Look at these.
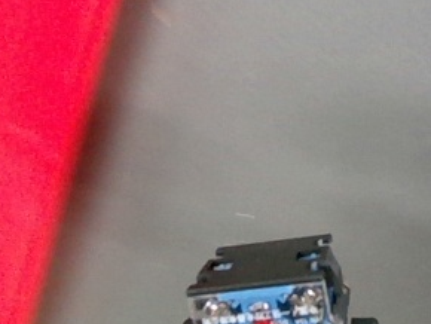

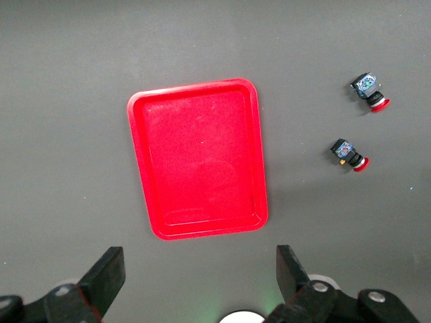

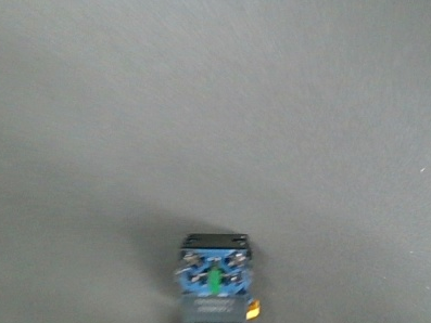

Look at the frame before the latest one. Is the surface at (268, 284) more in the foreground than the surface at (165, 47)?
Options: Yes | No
No
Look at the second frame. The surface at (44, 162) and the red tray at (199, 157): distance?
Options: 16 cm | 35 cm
35 cm
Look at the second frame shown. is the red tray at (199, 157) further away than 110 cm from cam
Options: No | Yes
No
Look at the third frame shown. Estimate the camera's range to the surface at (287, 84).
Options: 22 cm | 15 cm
22 cm
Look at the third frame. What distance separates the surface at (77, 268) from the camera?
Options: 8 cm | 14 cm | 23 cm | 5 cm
23 cm
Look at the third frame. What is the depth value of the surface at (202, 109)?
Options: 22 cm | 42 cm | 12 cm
22 cm
